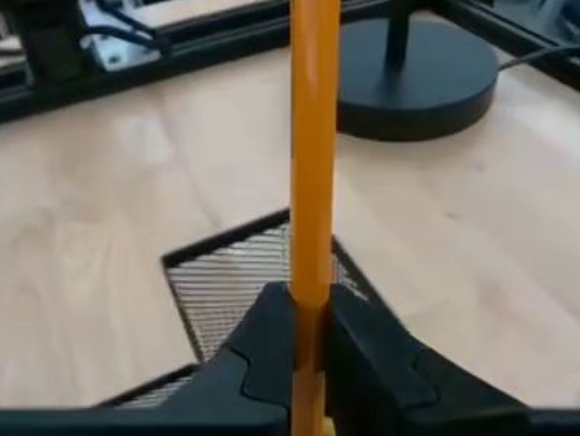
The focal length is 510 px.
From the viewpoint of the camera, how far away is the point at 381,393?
6.5cm

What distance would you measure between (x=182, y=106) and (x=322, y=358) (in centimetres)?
35.6

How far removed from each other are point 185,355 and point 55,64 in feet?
0.966

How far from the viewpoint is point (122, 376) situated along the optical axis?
23.8cm

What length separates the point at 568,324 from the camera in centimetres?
25.1

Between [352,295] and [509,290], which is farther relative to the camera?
[509,290]

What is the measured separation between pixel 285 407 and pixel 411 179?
0.957 ft

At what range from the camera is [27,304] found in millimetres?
270

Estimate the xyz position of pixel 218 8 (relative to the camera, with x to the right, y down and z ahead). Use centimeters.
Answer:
(-8.0, -23.2, 55.0)

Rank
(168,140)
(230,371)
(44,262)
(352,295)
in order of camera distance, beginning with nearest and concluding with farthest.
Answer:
(230,371) → (352,295) → (44,262) → (168,140)

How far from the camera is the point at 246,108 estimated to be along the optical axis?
408 millimetres

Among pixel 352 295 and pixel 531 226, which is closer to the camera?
pixel 352 295

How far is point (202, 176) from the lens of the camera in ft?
1.139

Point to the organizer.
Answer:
(241,291)

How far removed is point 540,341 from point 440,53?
24.4cm

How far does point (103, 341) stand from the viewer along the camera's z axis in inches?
9.91

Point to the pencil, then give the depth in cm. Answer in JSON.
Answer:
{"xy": [313, 75], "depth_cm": 8.2}

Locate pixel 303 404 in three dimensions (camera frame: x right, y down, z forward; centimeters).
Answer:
(0.2, 3.5, 9.5)

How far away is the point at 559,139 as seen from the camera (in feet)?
1.174
